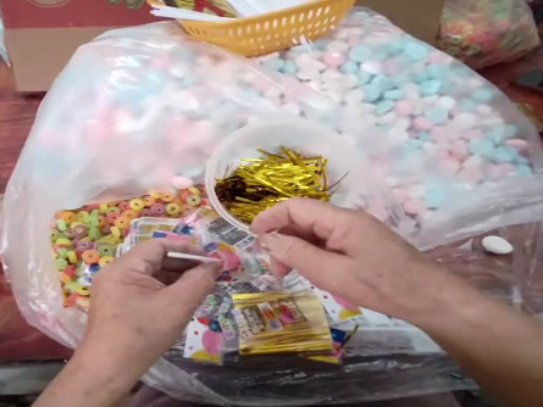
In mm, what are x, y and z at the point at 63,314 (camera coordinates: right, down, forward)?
(-154, 111, 257)

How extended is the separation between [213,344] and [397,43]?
0.54 metres

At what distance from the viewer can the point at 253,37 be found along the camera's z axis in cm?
44.1

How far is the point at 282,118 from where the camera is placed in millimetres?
480

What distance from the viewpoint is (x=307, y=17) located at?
44.4cm

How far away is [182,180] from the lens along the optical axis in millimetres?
445

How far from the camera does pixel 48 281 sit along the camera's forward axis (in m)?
0.26

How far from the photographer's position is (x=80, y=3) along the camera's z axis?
1.834 feet

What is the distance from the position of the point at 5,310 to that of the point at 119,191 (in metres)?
0.21

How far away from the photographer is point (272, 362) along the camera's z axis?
34.9 centimetres

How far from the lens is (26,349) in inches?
12.80

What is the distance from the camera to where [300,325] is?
365mm

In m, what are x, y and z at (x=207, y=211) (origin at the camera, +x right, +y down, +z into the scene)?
(-0.074, 0.012, 0.427)

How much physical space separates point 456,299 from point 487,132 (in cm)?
42.0

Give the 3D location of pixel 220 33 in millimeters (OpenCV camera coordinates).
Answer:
(-59, -249, 422)
